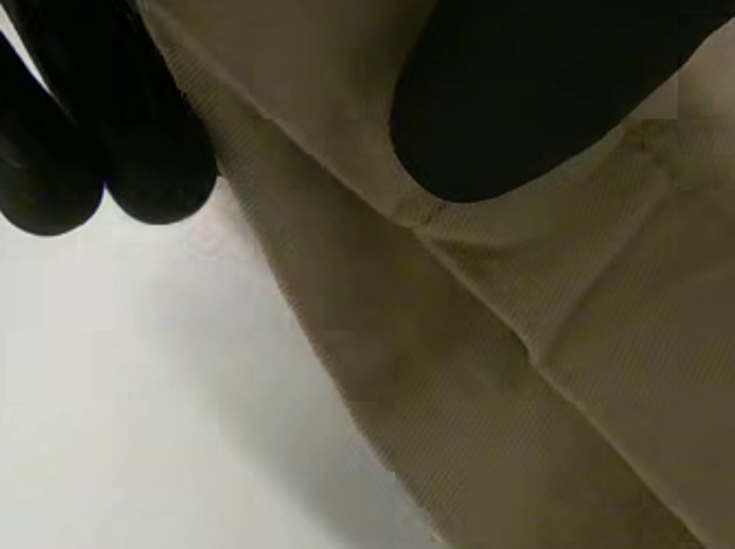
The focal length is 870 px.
How far from the camera would you say point column 45, row 294 is in centimetres?
34.1
Measure the straight-line distance from point column 338, row 508 to point column 76, row 298. Report lengths in centimetres.
15.2
What's the depth to point column 137, row 442 in centimetres?
27.7
